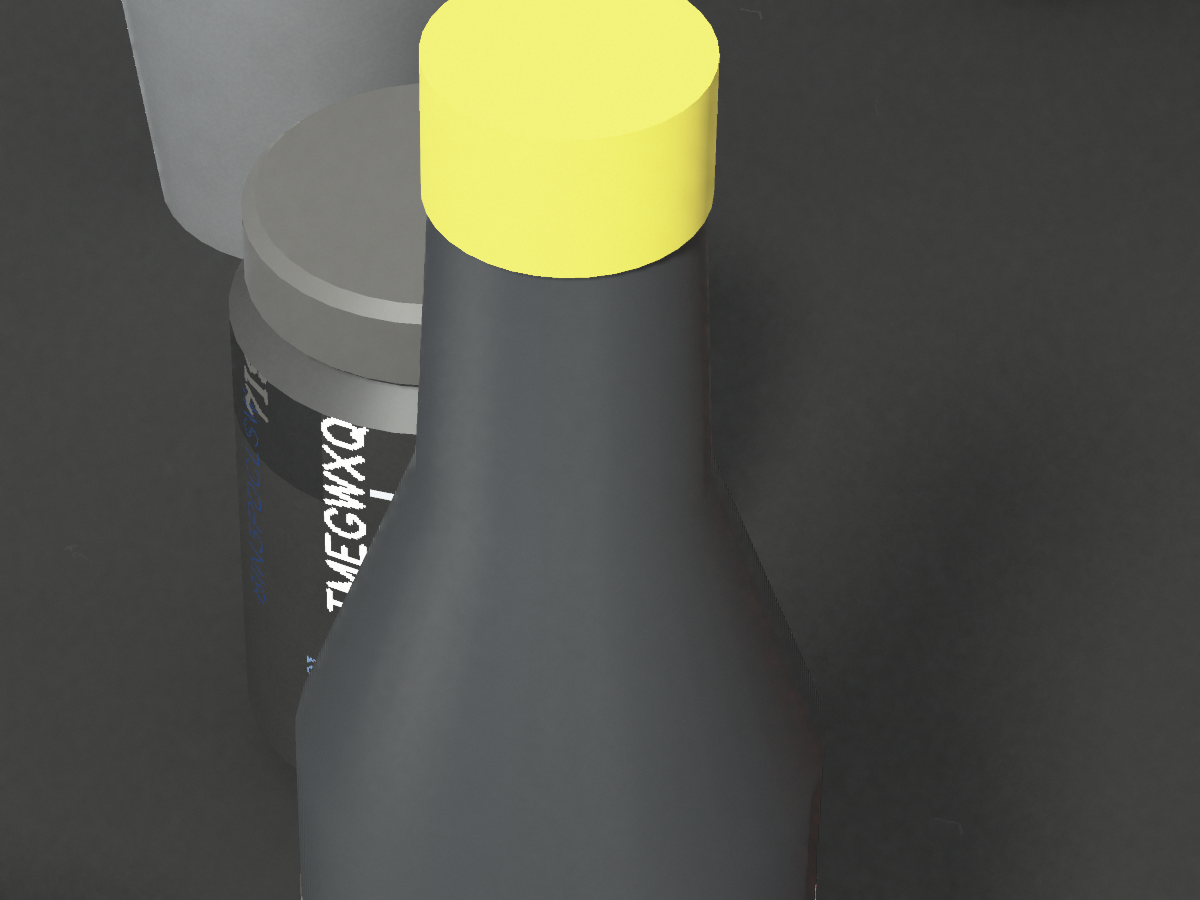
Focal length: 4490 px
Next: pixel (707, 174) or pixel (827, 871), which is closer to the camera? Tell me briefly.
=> Going with pixel (707, 174).
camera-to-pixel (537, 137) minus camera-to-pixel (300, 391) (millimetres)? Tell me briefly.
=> Close to -204 millimetres.
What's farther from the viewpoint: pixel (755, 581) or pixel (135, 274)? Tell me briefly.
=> pixel (135, 274)
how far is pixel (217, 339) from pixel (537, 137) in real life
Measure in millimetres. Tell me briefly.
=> About 349 millimetres apart.
